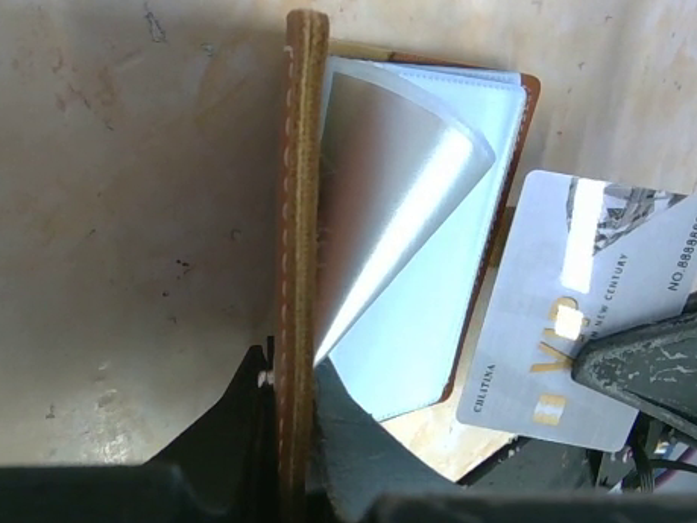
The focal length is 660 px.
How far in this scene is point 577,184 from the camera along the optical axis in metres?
0.184

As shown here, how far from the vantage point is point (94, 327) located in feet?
0.409

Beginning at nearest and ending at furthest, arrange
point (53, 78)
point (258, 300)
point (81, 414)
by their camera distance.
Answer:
point (53, 78), point (81, 414), point (258, 300)

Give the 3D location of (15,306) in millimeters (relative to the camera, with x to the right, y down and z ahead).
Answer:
(-59, 8, 112)

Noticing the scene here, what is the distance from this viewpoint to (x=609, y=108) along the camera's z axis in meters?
0.251

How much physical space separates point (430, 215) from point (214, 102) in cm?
5.3

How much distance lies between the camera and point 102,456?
13.6 cm

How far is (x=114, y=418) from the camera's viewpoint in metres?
0.136

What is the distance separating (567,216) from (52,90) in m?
0.138

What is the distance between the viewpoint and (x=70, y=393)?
0.126 meters

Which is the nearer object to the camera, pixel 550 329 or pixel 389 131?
pixel 389 131

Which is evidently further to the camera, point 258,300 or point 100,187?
point 258,300

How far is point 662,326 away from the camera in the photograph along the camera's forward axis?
0.195 meters

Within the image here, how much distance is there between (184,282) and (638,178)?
0.744ft

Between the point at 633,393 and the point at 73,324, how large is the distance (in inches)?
6.35

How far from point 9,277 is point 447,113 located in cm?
9.6

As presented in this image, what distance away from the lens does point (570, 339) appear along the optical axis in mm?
204

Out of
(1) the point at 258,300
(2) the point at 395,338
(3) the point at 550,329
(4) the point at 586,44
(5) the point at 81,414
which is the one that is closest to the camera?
(5) the point at 81,414

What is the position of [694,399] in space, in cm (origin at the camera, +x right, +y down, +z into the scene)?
(10.1, 4.0, 20.1)

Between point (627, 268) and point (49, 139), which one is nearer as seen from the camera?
point (49, 139)

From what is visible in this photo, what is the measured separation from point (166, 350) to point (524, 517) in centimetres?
11.7

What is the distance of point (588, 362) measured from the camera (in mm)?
199

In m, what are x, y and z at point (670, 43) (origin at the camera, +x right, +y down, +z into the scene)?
(0.126, -0.086, 0.270)
